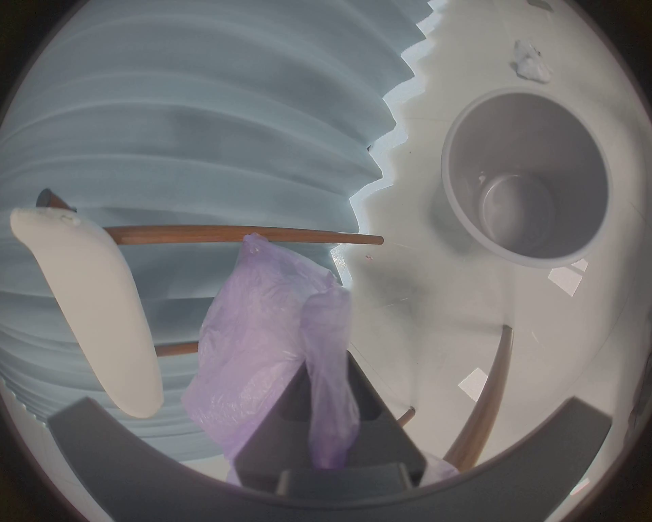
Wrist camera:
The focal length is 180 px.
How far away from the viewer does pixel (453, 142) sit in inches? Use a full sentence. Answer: Pixel (453, 142) lies at roughly 6.9 inches from the camera.
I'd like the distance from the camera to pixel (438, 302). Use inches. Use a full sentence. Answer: The depth at pixel (438, 302) is 15.9 inches.
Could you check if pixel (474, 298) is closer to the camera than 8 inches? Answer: No.
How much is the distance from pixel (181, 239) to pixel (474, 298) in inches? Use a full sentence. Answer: Pixel (474, 298) lies at a distance from pixel (181, 239) of about 23.4 inches.
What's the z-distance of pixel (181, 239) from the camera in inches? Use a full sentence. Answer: Looking through the camera, pixel (181, 239) is about 8.7 inches away.
